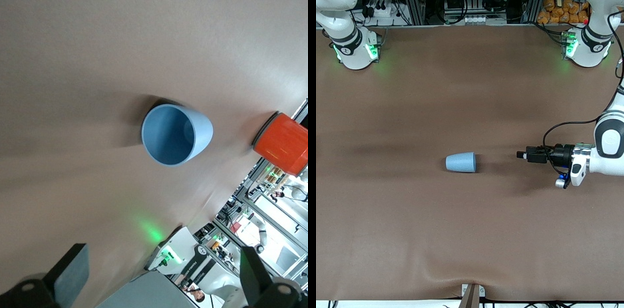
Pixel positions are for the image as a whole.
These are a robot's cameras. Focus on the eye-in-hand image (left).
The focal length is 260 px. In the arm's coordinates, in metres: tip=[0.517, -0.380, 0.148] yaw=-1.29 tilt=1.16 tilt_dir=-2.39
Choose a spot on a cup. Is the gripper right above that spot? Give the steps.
Cup: pixel (175, 134)
Where the gripper would land: (36, 126)
Offset right in the image ≈ 0.153 m
Offset up in the image ≈ -0.151 m
Image right, in the arm's axes = (cos(yaw), sin(yaw)) = (cos(-1.29), sin(-1.29)) = (0.277, -0.961)
Image up, in the arm's axes = (-sin(yaw), cos(yaw)) = (0.961, 0.277)
Move = offset right · image right + offset up · image up = 0.153 · (0.277, -0.961) + (-0.151) · (0.961, 0.277) = (-0.103, -0.189) m
New position = tip + move = (0.517, -0.380) + (-0.103, -0.189) = (0.414, -0.569) m
Distance to move = √((-0.103)² + (-0.189)²) = 0.215 m
Lined up (within 0.02 m)? 0.215 ≥ 0.02, so no
